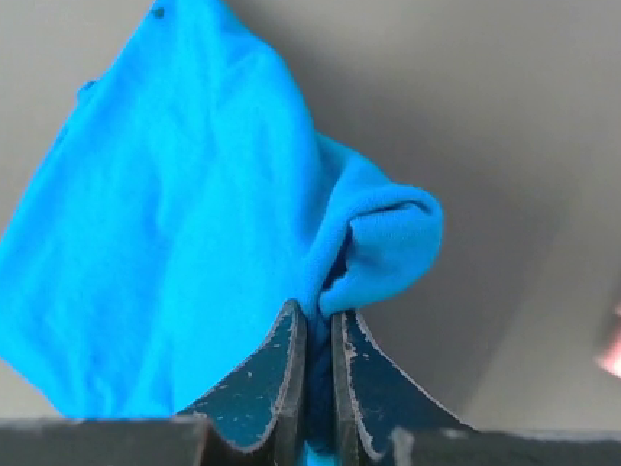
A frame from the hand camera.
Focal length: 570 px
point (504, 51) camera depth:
241 mm
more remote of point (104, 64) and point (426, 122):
Point (104, 64)
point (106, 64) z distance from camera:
312 mm
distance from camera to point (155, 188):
264 mm
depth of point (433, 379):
247 mm
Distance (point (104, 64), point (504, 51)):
208 mm
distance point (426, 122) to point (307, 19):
78 mm
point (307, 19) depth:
273 mm
